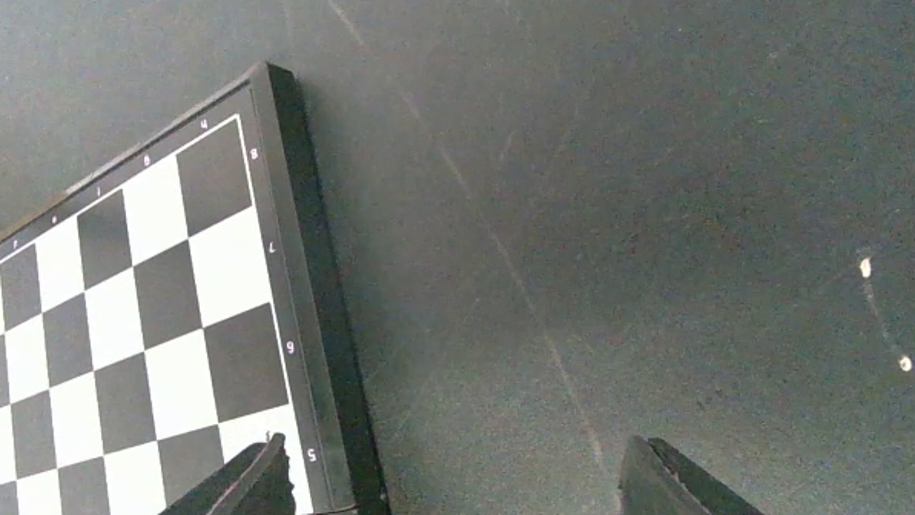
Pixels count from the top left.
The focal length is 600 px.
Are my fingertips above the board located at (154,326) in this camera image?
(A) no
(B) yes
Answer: (A) no
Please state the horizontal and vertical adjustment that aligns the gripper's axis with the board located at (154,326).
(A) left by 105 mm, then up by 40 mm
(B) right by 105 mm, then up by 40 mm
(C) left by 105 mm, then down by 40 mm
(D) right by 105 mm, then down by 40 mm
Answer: (C) left by 105 mm, then down by 40 mm
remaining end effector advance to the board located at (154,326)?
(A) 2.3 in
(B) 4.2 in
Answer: (B) 4.2 in
